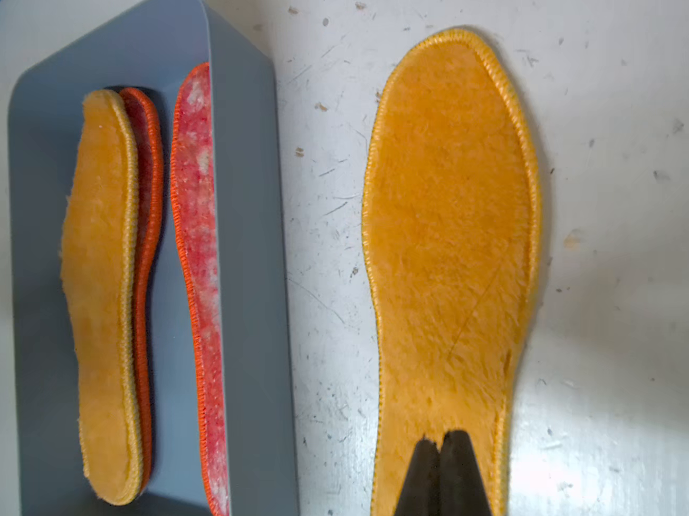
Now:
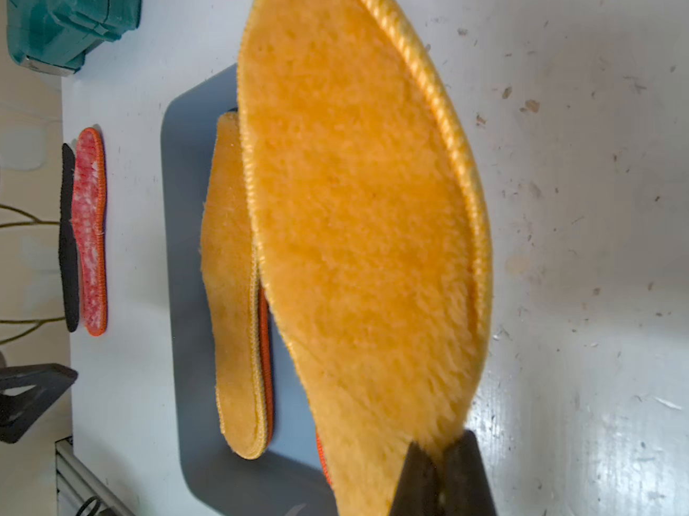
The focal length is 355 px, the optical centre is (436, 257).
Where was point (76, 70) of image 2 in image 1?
out of view
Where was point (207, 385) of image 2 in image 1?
[66, 420]
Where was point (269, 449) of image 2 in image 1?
[146, 490]
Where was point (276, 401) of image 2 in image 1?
[157, 430]
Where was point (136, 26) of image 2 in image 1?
out of view
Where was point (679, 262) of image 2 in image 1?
[574, 234]
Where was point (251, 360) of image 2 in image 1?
[122, 381]
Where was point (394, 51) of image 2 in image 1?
moved
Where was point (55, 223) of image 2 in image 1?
out of view
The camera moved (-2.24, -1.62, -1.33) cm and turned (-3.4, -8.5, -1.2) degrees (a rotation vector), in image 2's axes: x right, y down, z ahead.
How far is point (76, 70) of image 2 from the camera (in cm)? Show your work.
Same point in image 1: out of view, so can't triangulate
Depth by eye ~ 45.0 cm
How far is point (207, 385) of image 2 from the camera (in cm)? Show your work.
Same point in image 1: (66, 420)
Lens distortion: small, but non-square pixels can throw off triangulation
Depth by eye ~ 28.2 cm
